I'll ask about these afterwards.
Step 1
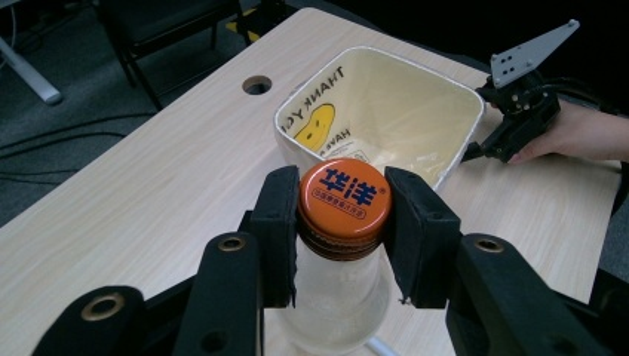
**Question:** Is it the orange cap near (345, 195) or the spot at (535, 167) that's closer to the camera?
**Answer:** the orange cap near (345, 195)

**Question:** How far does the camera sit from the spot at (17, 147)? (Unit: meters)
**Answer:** approx. 1.298 m

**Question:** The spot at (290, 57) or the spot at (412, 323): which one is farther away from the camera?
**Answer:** the spot at (290, 57)

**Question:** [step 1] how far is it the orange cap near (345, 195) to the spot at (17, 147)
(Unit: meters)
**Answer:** approx. 1.718 m

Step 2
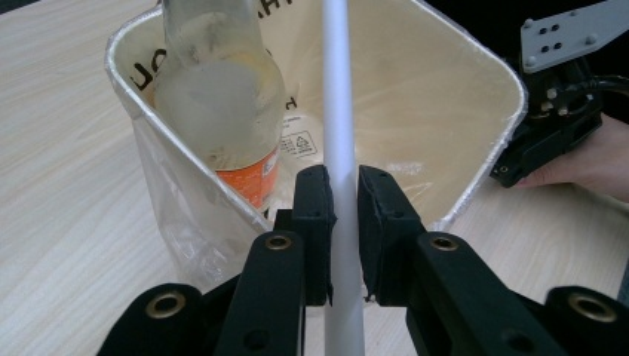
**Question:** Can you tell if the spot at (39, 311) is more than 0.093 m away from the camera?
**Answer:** yes

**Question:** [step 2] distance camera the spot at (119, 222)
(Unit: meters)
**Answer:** approx. 0.240 m

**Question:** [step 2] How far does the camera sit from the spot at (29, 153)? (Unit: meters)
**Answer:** approx. 0.253 m

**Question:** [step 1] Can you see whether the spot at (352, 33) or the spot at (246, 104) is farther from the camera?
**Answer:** the spot at (352, 33)

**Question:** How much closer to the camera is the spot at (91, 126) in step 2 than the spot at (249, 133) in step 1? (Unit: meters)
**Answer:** 0.205 m

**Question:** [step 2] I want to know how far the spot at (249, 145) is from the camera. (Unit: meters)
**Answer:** approx. 0.159 m

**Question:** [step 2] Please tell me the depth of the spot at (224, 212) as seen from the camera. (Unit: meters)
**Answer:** approx. 0.120 m

